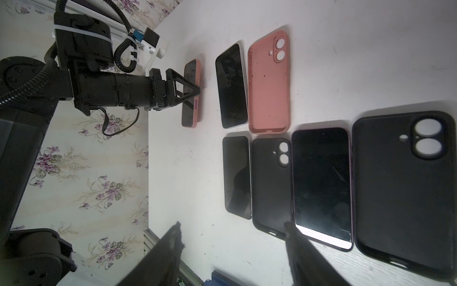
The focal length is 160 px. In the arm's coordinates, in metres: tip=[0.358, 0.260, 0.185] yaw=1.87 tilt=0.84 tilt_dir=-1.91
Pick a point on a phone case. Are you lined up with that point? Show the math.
Phone case: at (269, 105)
Spot straight below the gripper: (314, 181)
Error right in the picture ≈ -0.074 m
Error up in the picture ≈ 0.109 m
Picture right, in the arm's axes = (cos(yaw), sin(yaw)) = (cos(1.87), sin(1.87)) = (-0.295, 0.956)
Picture up, in the arm's axes = (-sin(yaw), cos(yaw)) = (-0.956, -0.295)
Move = error right × picture right + error up × picture up = -0.074 × (-0.295, 0.956) + 0.109 × (-0.956, -0.295) = (-0.082, -0.103) m
Goal = tip + move = (0.358, 0.260) + (-0.082, -0.103) = (0.276, 0.157) m
Length of the move = √((-0.082)² + (-0.103)²) = 0.132 m
Lined up (within 0.02 m)? 0.132 ≥ 0.02, so no
